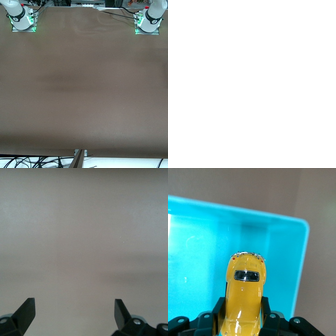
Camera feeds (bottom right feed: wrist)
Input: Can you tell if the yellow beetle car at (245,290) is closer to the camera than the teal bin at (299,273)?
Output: yes
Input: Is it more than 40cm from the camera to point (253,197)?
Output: no
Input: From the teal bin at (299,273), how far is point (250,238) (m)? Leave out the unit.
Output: 0.111
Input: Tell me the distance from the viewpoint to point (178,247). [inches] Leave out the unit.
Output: 8.8
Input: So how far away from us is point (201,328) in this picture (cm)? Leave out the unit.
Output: 9.3
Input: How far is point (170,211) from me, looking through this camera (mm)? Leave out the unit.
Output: 206
